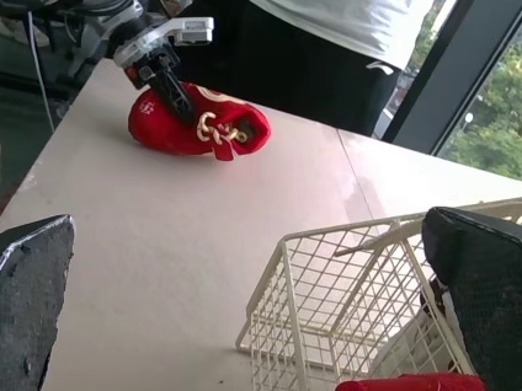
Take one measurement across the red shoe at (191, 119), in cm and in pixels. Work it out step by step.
Real size ≈ 15.4 cm
Opposite edges: (131, 112), (270, 130)
Size in pixels = √((270 - 131)² + (130 - 112)²) = 140 px
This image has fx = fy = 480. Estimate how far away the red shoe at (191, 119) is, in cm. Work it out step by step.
Distance = focal length · real size / size in pixels = 480 · 15.4 / 140 = 52.8 cm
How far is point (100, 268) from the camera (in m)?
0.385
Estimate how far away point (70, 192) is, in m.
0.451
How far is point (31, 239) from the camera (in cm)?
8.1
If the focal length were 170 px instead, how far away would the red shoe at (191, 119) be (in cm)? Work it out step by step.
Distance = focal length · real size / size in pixels = 170 · 15.4 / 140 = 18.7 cm
